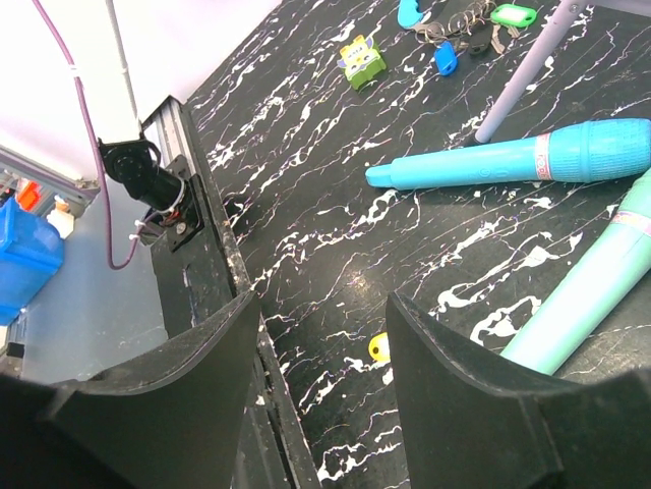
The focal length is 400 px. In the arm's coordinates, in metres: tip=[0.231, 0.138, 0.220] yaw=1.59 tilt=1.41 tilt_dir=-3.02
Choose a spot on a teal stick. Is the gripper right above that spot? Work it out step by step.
Teal stick: pixel (615, 262)
Spot straight below the gripper: (470, 389)
Offset right in the picture ≈ 0.113 m
Offset up in the picture ≈ 0.060 m
Picture right, in the arm's axes = (cos(yaw), sin(yaw)) = (cos(1.59), sin(1.59)) = (-0.019, 1.000)
Picture up, in the arm's axes = (-sin(yaw), cos(yaw)) = (-1.000, -0.019)
Move = offset right × picture right + offset up × picture up = 0.113 × (-0.019, 1.000) + 0.060 × (-1.000, -0.019) = (-0.062, 0.112) m
Goal = tip + move = (0.231, 0.138) + (-0.062, 0.112) = (0.169, 0.250) m
Distance to move = √((-0.062)² + 0.112²) = 0.128 m
Lined up (within 0.02 m)? 0.128 ≥ 0.02, so no
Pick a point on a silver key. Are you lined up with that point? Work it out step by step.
Silver key: pixel (498, 46)
Spot straight below the gripper: (470, 389)
Offset right in the picture ≈ 0.092 m
Offset up in the picture ≈ 0.332 m
Picture right, in the arm's axes = (cos(yaw), sin(yaw)) = (cos(1.59), sin(1.59)) = (-0.019, 1.000)
Picture up, in the arm's axes = (-sin(yaw), cos(yaw)) = (-1.000, -0.019)
Move = offset right × picture right + offset up × picture up = 0.092 × (-0.019, 1.000) + 0.332 × (-1.000, -0.019) = (-0.334, 0.086) m
Goal = tip + move = (0.231, 0.138) + (-0.334, 0.086) = (-0.103, 0.224) m
Distance to move = √((-0.334)² + 0.086²) = 0.345 m
Lined up (within 0.02 m)? 0.345 ≥ 0.02, so no
